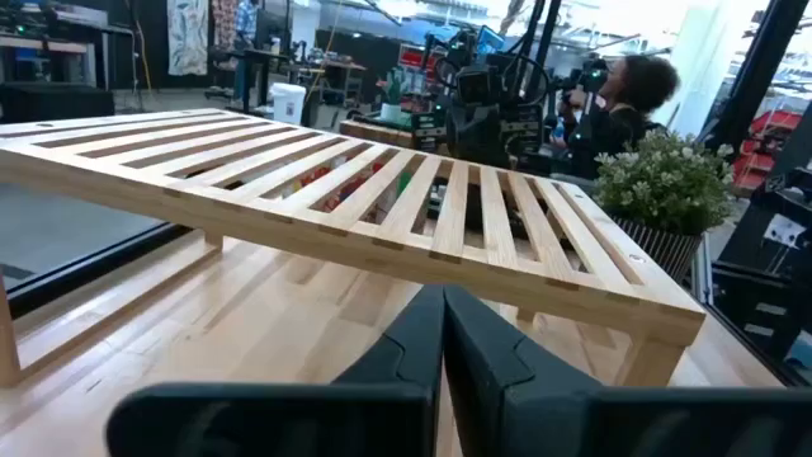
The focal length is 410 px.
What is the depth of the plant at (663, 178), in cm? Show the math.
Real span ≈ 13.0 cm
Edges: (659, 228), (667, 133)
Span in the image = √((667 - 659)² + (228 - 133)²) = 95 px
Distance = focal length × real span / span in the image = 410 × 13.0 / 95 = 56.1 cm
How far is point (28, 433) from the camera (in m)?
0.25
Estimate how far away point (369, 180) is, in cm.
28.8
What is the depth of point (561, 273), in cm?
19.7
